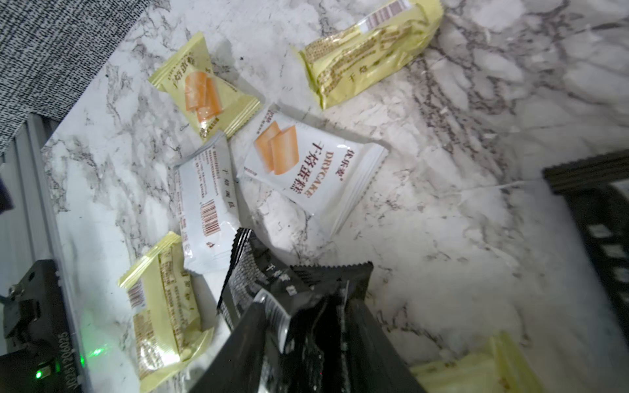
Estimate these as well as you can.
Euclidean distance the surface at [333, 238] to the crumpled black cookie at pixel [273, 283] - 4.7 cm.
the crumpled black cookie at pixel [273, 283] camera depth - 9.7 cm.
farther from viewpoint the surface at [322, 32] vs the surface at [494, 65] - The surface at [322, 32].
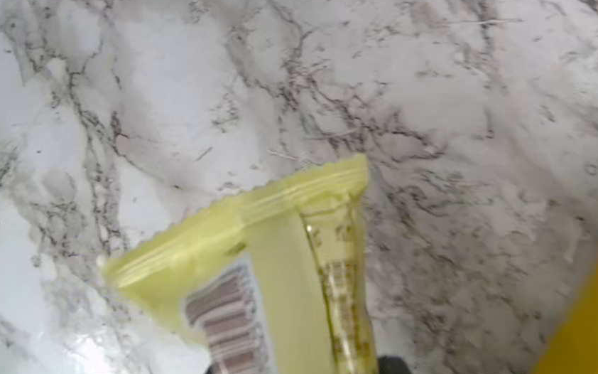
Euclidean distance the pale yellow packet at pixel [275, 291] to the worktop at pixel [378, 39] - 21.0 cm.
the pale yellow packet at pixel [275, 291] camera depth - 8.0 cm.
